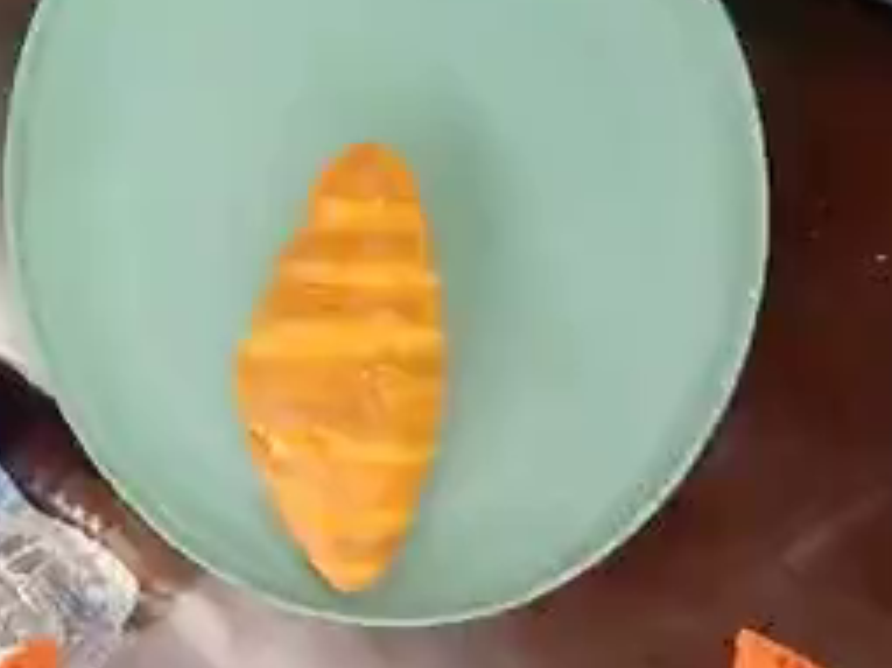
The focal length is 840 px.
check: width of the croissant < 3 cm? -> no
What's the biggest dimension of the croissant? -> Estimated 14.0 cm.
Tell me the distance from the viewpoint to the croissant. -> 24.7 cm from the camera.
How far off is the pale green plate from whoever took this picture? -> Depth: 24.5 cm.
